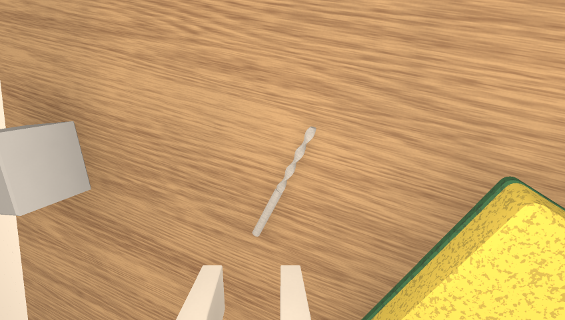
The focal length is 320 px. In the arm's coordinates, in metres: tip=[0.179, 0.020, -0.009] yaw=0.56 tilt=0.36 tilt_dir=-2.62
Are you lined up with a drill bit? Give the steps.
Drill bit: at (283, 183)
Going straight down, the gripper lands at: (288, 236)
Offset right in the image: about -0.002 m
Offset up in the image: about 0.026 m
Image right, in the arm's axes = (cos(yaw), sin(yaw)) = (cos(0.56), sin(0.56)) = (0.847, 0.531)
Image up, in the arm's axes = (-sin(yaw), cos(yaw)) = (-0.531, 0.847)
Move = offset right * image right + offset up * image up = -0.002 * (0.847, 0.531) + 0.026 * (-0.531, 0.847) = (-0.015, 0.021) m
Target = tip + move = (0.179, 0.020) + (-0.015, 0.021) = (0.164, 0.041) m
Distance to move = sqrt((-0.015)^2 + 0.021^2) = 0.026 m
Lined up (within 0.02 m)? 0.026 >= 0.02, so no
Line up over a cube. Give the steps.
Cube: at (40, 167)
Going straight down, the gripper lands at: (288, 236)
Offset right in the image: about -0.120 m
Offset up in the image: about 0.027 m
Image right, in the arm's axes = (cos(yaw), sin(yaw)) = (cos(0.56), sin(0.56)) = (0.847, 0.531)
Image up, in the arm's axes = (-sin(yaw), cos(yaw)) = (-0.531, 0.847)
Move = offset right * image right + offset up * image up = -0.120 * (0.847, 0.531) + 0.027 * (-0.531, 0.847) = (-0.116, -0.041) m
Target = tip + move = (0.179, 0.020) + (-0.116, -0.041) = (0.063, -0.021) m
Distance to move = sqrt((-0.116)^2 + (-0.041)^2) = 0.123 m
Lined up before the move (within 0.02 m)? 0.123 >= 0.02, so no
